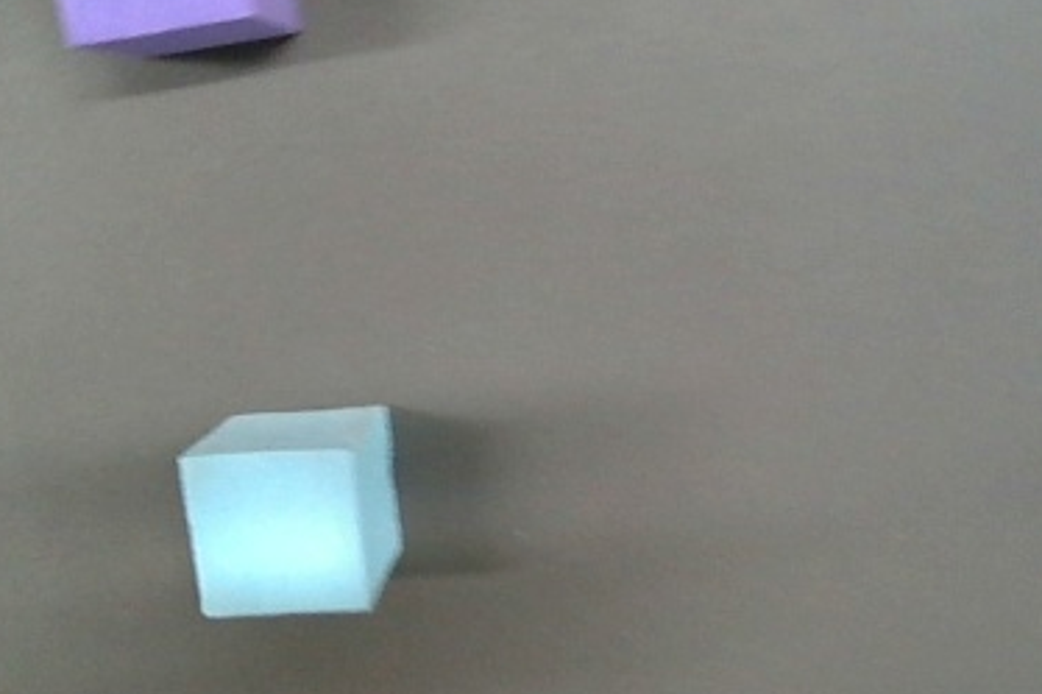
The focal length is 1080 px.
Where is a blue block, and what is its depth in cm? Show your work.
Position in the image: (291, 503)
Edge pixels: (187, 519), (396, 508)
Size in pixels = √((396 − 187)² + (519 − 508)²) = 209 px
True size ≈ 7.8 cm
Distance from the camera = focal length × true size ÷ size in pixels = 1080 × 7.8 ÷ 209 = 40.3 cm
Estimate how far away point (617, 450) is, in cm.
42.2
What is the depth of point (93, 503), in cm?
43.9
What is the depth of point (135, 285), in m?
0.420
